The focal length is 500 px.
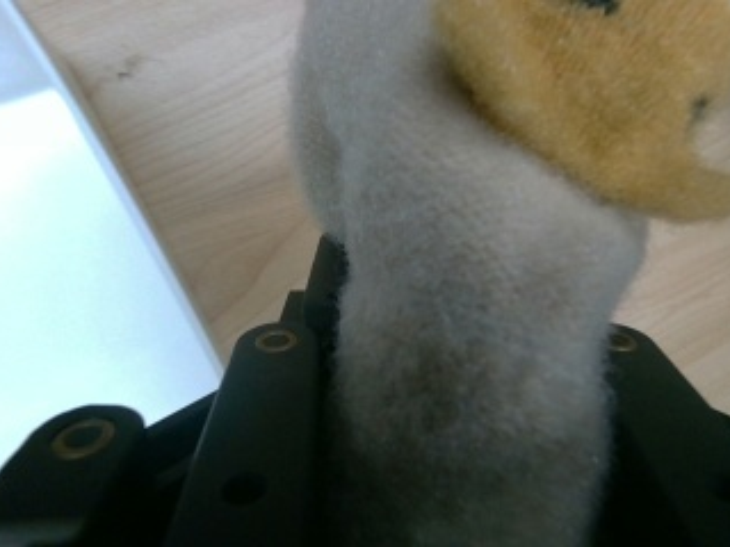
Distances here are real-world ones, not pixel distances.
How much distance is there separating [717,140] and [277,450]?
1.153ft

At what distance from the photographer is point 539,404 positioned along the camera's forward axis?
0.061 metres

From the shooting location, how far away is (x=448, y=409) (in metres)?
0.063

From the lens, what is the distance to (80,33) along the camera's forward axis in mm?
232

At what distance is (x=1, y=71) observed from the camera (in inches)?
8.92

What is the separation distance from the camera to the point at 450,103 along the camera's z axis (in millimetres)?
63

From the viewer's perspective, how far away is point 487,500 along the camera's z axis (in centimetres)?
6.2

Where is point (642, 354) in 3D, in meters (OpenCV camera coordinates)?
(0.044, 0.013, 0.077)

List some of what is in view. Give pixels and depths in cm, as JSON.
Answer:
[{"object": "plush toy", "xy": [473, 283], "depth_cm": 6.1}]

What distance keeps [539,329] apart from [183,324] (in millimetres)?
214

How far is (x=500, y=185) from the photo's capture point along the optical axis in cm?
6.0

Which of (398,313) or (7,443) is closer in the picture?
(398,313)

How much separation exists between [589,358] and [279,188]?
20.8 cm

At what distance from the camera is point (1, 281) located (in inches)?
9.02

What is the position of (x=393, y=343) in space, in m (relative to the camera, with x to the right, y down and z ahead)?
(0.004, 0.009, 0.066)

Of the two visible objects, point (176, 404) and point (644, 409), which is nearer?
point (644, 409)

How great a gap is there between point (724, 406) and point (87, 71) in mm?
409
